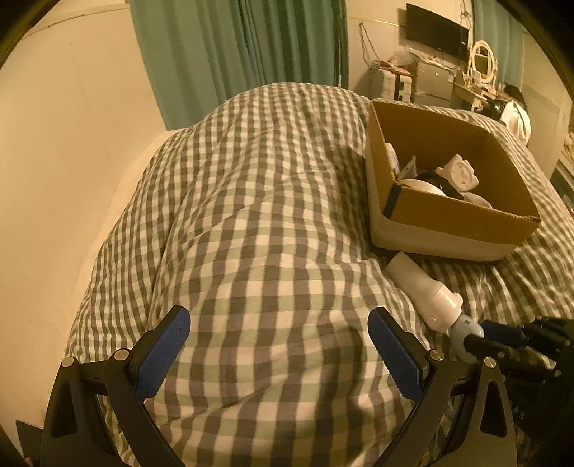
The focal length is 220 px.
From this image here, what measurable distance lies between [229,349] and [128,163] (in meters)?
0.62

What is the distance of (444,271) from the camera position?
0.698 ft

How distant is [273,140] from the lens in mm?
261

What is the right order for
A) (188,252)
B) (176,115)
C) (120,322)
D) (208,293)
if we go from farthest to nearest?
(176,115) → (120,322) → (188,252) → (208,293)

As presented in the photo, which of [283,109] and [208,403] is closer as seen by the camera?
[208,403]

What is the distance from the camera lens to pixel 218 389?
0.10 m

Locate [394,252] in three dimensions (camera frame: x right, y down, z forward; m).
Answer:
(0.135, 0.008, 0.231)

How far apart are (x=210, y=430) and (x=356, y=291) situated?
0.13 m

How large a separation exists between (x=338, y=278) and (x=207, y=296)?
8.7 cm

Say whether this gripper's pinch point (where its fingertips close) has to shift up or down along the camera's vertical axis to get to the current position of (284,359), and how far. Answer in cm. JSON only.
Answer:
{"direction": "down", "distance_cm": 2.6}

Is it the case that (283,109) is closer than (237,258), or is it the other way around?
(237,258)

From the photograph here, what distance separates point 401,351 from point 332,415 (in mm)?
50

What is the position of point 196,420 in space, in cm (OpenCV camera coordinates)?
(-4.4, 9.4, 8.5)

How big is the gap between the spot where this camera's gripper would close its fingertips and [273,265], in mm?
24

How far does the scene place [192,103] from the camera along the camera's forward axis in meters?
0.87

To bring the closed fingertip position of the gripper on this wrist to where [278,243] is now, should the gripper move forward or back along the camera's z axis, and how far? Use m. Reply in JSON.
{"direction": "forward", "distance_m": 0.023}

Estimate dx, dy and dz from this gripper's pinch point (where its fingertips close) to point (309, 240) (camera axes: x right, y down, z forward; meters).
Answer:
(0.023, -0.039, 0.033)

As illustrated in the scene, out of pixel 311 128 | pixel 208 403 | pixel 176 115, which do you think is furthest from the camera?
pixel 176 115

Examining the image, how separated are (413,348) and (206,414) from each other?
10.6 cm

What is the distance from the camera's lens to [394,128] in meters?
0.26

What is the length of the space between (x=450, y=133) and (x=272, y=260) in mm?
340

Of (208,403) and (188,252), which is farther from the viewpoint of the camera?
(188,252)

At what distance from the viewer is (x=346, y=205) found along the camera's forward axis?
224 mm

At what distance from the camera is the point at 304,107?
1.007ft

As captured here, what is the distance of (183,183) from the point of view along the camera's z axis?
261 mm

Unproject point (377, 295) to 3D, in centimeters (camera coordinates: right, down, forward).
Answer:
(7.4, 3.6, 14.9)

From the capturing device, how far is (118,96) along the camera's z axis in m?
0.38
